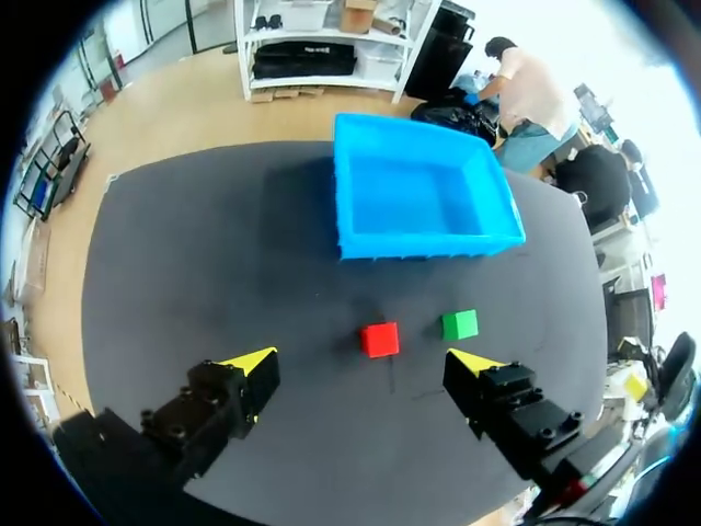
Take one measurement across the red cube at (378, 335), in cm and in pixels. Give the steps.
Actual span ≈ 3.2 cm
Opposite edges: (377, 323), (382, 356)
Span in the image = √((382 - 377)² + (356 - 323)²) = 33 px
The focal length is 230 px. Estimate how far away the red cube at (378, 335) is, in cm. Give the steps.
Distance from the camera = focal length × actual span / span in the image = 230 × 3.2 / 33 = 22.3 cm
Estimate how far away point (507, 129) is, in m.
1.631
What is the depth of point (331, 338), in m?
0.231
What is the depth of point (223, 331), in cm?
21.0
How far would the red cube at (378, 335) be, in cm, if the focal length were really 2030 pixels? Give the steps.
Distance from the camera = focal length × actual span / span in the image = 2030 × 3.2 / 33 = 196.8 cm
